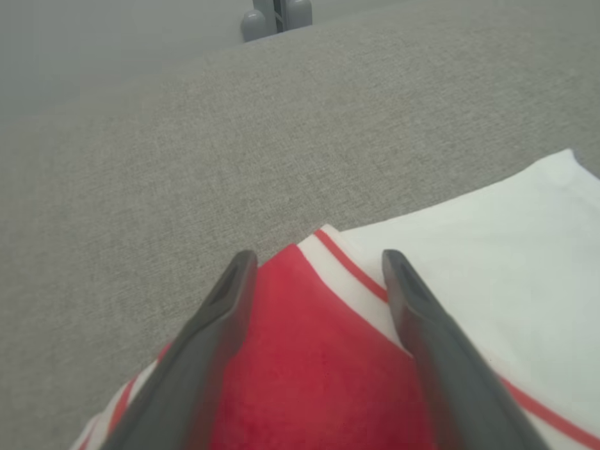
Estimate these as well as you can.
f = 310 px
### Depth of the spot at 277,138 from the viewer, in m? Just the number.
0.160

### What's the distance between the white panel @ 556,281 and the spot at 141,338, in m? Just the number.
0.154

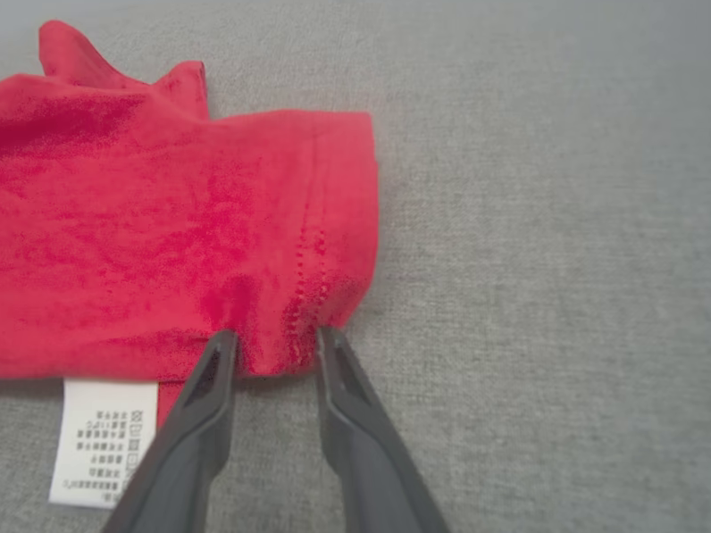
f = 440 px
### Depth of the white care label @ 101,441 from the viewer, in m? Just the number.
0.090

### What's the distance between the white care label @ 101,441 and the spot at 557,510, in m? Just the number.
0.095

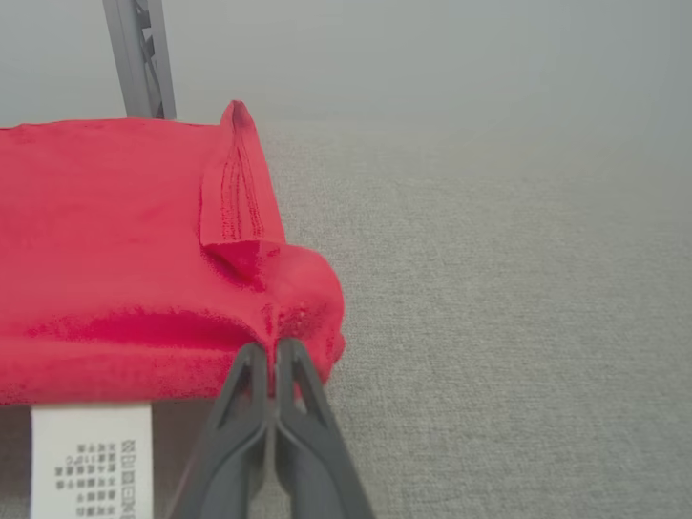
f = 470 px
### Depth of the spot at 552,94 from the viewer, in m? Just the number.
0.705

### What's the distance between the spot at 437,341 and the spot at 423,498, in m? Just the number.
0.068

